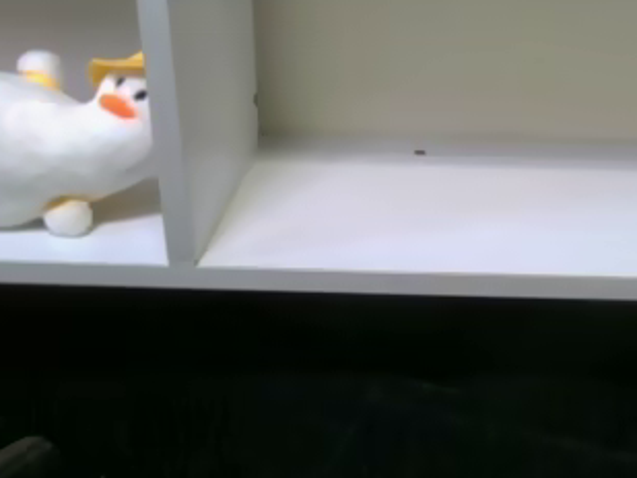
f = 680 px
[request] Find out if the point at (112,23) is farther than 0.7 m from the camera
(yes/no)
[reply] no
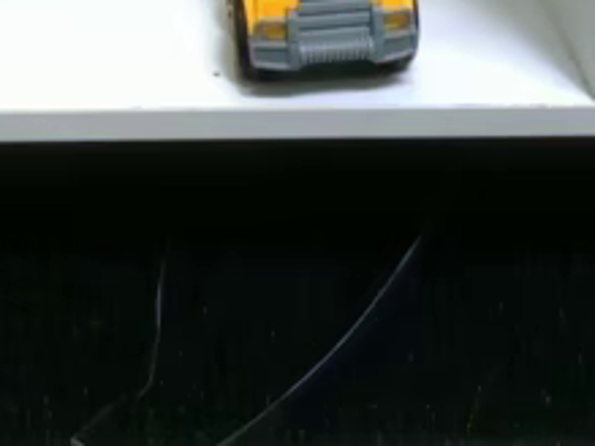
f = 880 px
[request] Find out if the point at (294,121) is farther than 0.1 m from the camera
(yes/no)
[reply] yes
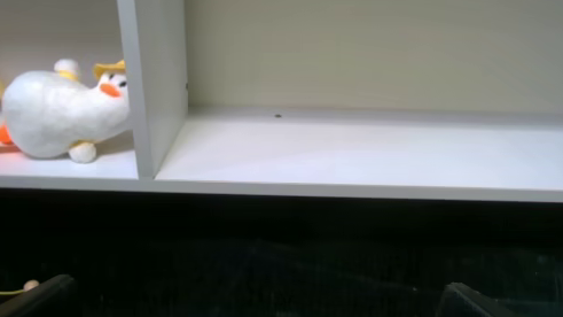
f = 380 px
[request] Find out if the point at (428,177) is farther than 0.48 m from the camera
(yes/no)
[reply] no
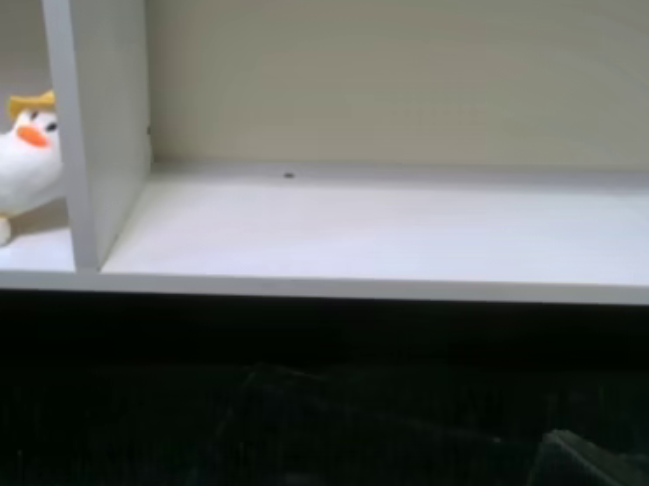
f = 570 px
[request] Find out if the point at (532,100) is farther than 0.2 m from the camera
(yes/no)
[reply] yes
